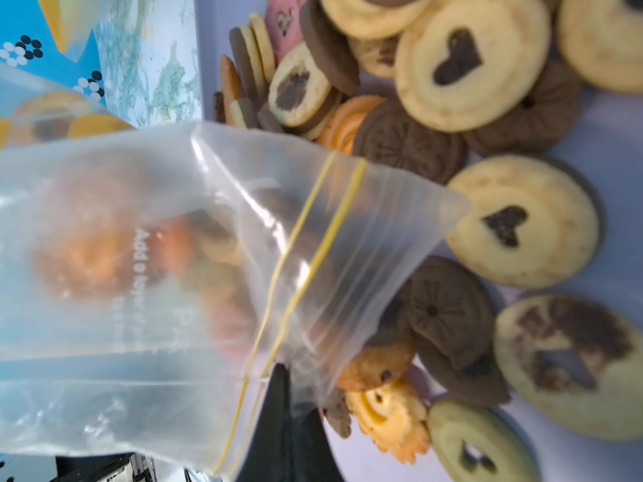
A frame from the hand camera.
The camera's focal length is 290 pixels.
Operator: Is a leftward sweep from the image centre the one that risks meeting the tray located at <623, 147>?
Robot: No
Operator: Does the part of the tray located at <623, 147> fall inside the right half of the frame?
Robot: Yes
